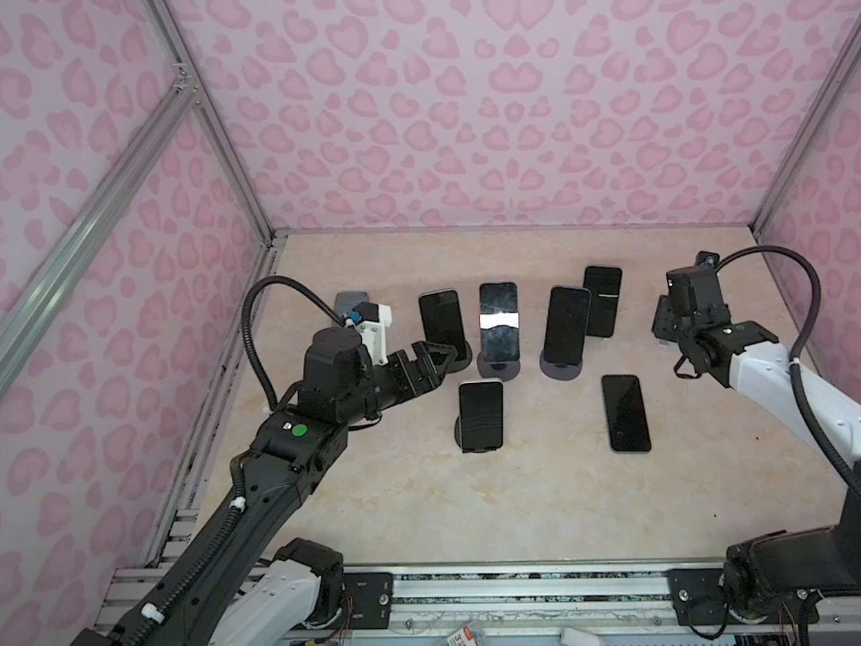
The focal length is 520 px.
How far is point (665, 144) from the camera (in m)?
1.096
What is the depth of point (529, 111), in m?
1.035
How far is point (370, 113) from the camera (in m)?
1.027
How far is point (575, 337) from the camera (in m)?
0.922
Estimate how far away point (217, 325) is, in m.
1.077
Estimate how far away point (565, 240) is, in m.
1.220
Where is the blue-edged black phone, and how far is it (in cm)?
(568, 312), 92.0 cm
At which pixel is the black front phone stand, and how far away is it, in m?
(463, 450), 0.861 m
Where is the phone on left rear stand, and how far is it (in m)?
(442, 314), 0.913 m
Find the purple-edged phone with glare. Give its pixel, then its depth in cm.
(499, 319), 94.1 cm
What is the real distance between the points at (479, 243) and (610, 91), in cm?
43.5
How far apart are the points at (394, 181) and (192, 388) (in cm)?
57.8
